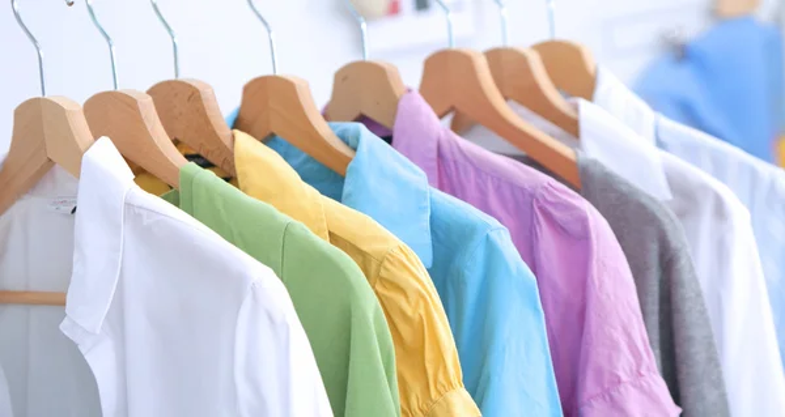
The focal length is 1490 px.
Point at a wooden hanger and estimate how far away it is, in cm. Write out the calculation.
Pixel: (489, 107)
Edge pixels: (428, 59), (580, 178)
Size in pixels = √((580 - 428)² + (178 - 59)²) = 193 px
Physical size ≈ 21.0 cm
Depth = focal length · physical size / size in pixels = 1490 · 21.0 / 193 = 162.1 cm
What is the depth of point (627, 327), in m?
1.41
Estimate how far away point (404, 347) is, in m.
1.29
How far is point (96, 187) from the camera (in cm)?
130.4
